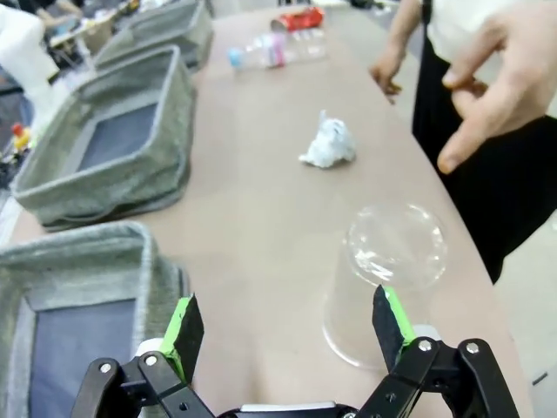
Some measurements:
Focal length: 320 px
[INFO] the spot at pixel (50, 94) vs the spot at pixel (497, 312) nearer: The spot at pixel (497, 312).
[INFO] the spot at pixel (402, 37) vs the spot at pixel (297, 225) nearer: The spot at pixel (297, 225).
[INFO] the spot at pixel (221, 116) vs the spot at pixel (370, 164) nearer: The spot at pixel (370, 164).
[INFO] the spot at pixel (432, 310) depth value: 23cm.
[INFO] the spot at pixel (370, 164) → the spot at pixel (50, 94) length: 84cm.
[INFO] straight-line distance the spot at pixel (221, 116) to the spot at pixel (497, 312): 42cm.
